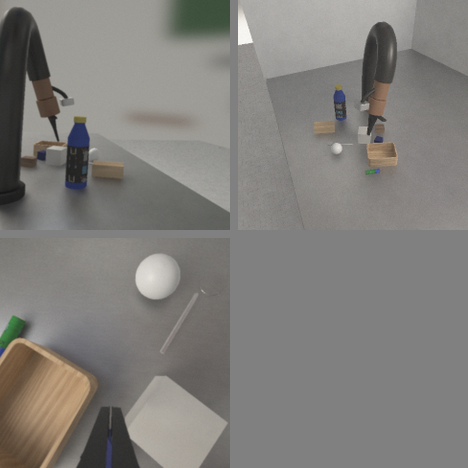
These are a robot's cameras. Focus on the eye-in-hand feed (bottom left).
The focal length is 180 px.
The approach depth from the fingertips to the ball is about 5.5 cm.
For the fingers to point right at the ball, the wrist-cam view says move up.
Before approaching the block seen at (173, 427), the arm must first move 4.3 cm right and 1.5 cm down.
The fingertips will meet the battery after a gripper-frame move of 10.8 cm left, 3.9 cm up and 7.3 cm forward.
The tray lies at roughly 17.7 cm from the camera.
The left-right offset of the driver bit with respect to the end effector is 6.9 cm right.
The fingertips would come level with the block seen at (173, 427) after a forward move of 0.6 cm.
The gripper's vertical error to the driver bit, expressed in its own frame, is 5.3 cm up.
